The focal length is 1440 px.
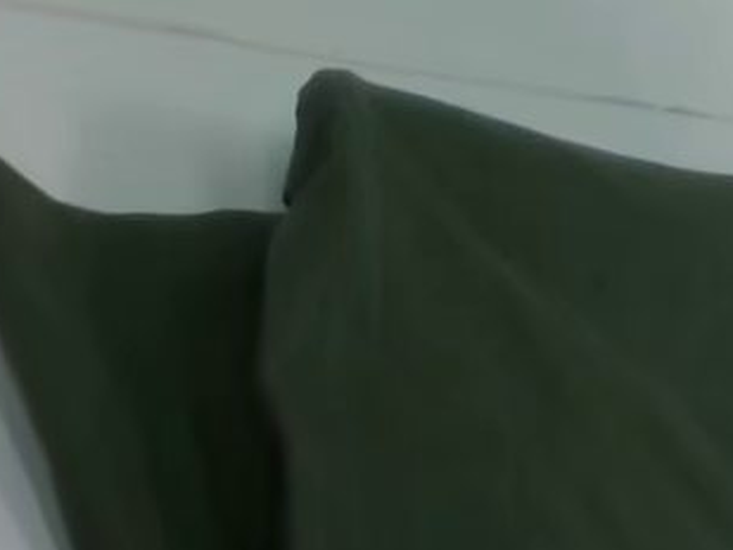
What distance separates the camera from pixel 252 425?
0.28 m

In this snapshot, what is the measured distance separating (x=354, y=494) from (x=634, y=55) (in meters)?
0.26

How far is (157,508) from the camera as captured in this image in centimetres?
24.8

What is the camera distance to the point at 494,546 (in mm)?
280

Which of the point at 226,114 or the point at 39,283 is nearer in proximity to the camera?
the point at 39,283

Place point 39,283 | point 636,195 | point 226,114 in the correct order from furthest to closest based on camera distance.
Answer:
point 636,195 → point 226,114 → point 39,283

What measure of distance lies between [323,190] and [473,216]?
0.143ft

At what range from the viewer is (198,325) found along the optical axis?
28.9 cm

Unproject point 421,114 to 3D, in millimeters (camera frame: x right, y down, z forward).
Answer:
(14, -43, 392)

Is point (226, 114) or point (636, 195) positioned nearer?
point (226, 114)

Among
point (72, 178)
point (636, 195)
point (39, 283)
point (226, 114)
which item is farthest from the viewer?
point (636, 195)

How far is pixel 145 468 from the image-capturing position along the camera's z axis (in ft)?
0.83

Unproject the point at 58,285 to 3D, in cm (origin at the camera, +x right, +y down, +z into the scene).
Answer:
(-5.9, 0.2, 27.6)

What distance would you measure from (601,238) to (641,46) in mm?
129

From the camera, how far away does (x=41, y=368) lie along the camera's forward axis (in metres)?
0.26

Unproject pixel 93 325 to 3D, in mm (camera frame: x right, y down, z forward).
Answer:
(-52, 10, 273)

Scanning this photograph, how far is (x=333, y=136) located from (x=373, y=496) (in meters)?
0.12

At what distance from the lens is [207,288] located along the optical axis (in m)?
0.30

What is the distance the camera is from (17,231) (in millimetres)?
279

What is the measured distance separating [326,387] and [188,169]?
0.07 metres

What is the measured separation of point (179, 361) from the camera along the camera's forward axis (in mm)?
278

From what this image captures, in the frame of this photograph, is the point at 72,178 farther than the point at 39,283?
Yes

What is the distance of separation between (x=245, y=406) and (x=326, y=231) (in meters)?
0.07
